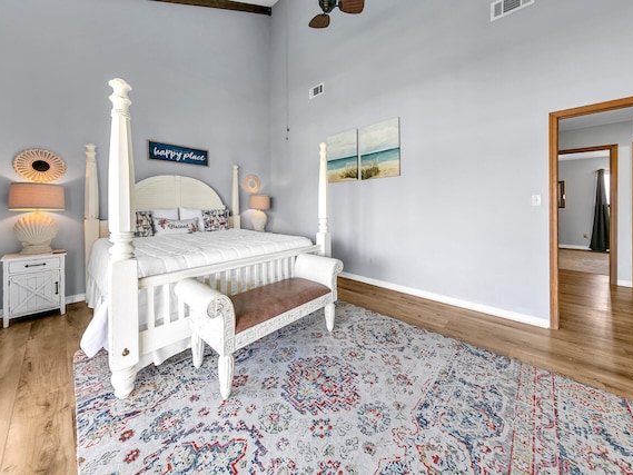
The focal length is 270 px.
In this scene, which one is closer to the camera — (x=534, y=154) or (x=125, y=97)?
(x=125, y=97)

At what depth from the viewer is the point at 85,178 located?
3132mm

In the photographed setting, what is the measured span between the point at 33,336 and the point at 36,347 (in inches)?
10.7

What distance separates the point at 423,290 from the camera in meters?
3.21

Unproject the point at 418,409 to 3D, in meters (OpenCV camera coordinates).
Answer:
(0.55, 0.92, 1.43)

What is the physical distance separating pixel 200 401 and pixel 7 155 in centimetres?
324

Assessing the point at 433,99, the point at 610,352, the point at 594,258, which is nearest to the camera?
the point at 610,352

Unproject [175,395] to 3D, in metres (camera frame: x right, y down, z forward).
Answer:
(-0.82, 0.92, 1.56)

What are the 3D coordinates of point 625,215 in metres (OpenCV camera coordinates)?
(4.07, -0.29, 3.51)

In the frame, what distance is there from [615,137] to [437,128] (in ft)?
9.71

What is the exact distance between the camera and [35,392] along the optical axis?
1.59 meters

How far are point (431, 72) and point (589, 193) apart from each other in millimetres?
6819

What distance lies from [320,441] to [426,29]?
393 cm

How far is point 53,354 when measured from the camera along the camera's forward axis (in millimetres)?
2006

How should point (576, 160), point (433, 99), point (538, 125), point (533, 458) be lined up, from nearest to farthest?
point (533, 458) → point (538, 125) → point (433, 99) → point (576, 160)

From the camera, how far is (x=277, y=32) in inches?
193

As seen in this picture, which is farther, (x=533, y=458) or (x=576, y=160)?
(x=576, y=160)

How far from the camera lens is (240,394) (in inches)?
61.7

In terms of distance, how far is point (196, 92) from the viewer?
4.09m

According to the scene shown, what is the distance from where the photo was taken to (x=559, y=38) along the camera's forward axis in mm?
2224

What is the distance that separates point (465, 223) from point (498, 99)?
1212mm

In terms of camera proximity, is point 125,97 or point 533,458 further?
point 125,97

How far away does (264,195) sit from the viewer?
5.04 meters
